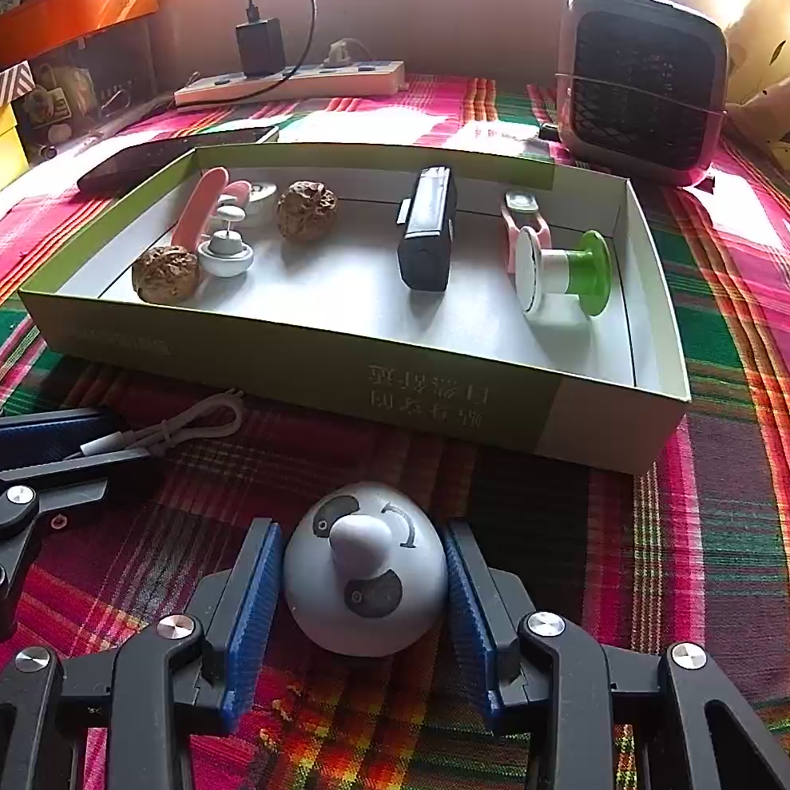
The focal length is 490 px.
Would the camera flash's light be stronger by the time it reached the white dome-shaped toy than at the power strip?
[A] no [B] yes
[B] yes

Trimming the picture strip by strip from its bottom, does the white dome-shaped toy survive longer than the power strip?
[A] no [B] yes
[A] no

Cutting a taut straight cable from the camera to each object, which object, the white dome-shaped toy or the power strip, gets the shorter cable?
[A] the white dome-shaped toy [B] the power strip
[A] the white dome-shaped toy

